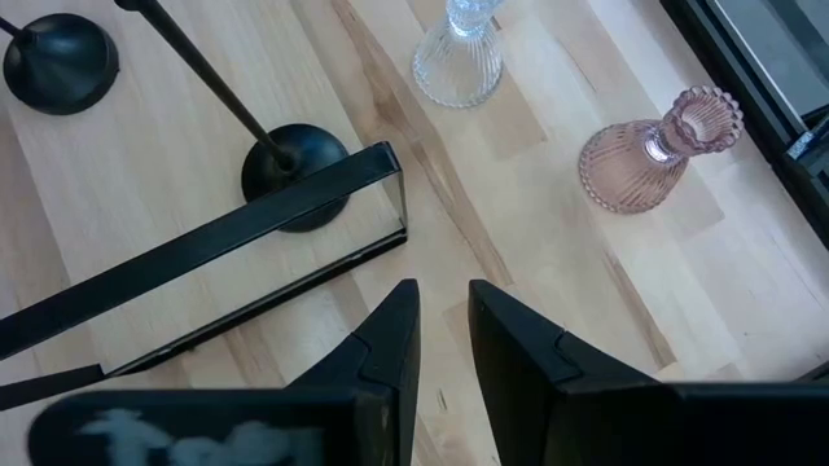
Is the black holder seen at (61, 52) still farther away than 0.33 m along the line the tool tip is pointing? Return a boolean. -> false
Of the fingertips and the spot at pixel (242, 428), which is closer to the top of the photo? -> the fingertips
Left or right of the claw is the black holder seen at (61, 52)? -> left
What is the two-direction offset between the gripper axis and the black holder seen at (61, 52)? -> left 0.227 m, up 0.071 m
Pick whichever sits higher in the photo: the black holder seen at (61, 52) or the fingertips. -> the black holder seen at (61, 52)
